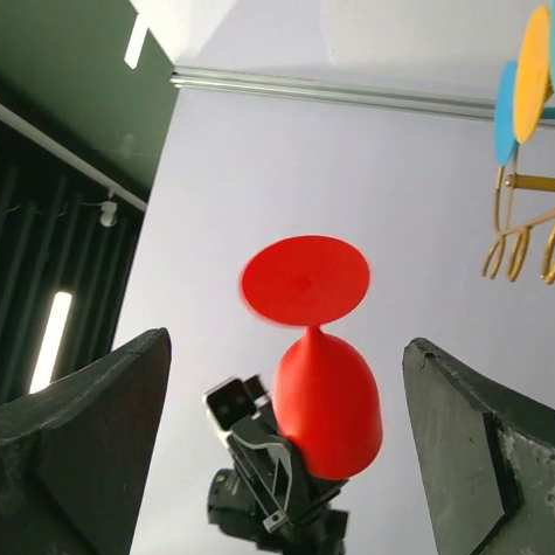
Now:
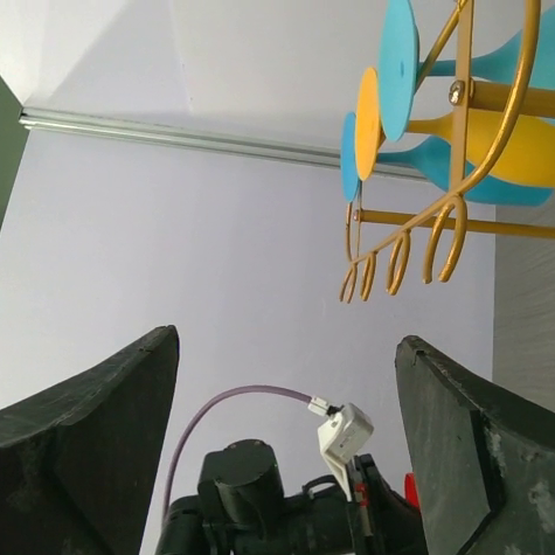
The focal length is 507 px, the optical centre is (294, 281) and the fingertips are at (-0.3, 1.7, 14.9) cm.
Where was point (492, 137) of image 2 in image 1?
out of view
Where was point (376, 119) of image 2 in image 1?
[544, 69]
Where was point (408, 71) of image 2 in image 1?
out of view
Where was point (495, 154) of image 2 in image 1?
out of view
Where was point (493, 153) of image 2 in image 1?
out of view
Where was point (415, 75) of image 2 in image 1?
out of view
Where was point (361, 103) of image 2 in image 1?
[526, 50]
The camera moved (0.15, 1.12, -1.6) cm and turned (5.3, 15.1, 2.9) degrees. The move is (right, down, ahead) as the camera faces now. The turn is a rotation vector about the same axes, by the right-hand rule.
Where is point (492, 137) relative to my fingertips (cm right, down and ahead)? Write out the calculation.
Same point in image 1: out of view, so can't triangulate
Depth ≈ 33.2 cm
Right of the camera = (x - centre x) × depth / focal length = (492 - 294) × 33.2 / 507 = 13.0 cm
Down from the camera = (y - centre y) × depth / focal length = (137 - 281) × 33.2 / 507 = -9.4 cm
Offset = (right, down, depth) - fingertips = (13.0, -9.4, 33.2) - (-0.3, 1.7, 14.9) = (13.3, -11.1, 18.3) cm
Between the fingers? no
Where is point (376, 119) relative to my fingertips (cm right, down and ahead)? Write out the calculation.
Same point in image 1: (544, 69)
Lens distortion: small, but the shift is too small to rely on once the turn is undone
Depth ≈ 32.9 cm
Right of the camera = (x - centre x) × depth / focal length = (376 - 294) × 32.9 / 507 = 5.3 cm
Down from the camera = (y - centre y) × depth / focal length = (119 - 281) × 32.9 / 507 = -10.5 cm
Offset = (right, down, depth) - fingertips = (5.3, -10.5, 32.9) - (-0.3, 1.7, 14.9) = (5.6, -12.2, 18.0) cm
Between the fingers? no
